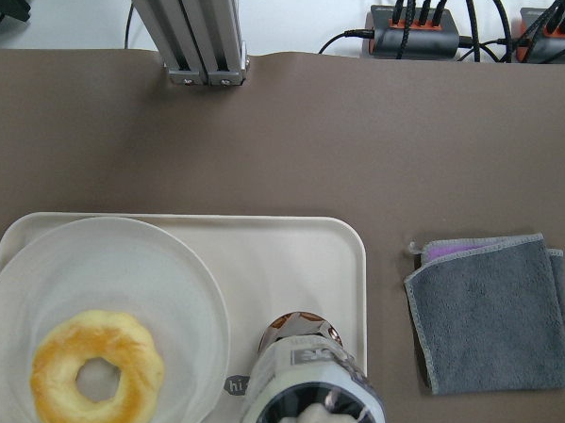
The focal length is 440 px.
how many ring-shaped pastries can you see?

just one

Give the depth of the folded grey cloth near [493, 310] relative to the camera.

14.5 inches

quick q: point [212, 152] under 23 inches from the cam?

Yes

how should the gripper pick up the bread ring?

grip it gently so the soft dough doesn't get squashed.

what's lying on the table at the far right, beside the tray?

a folded grey cloth

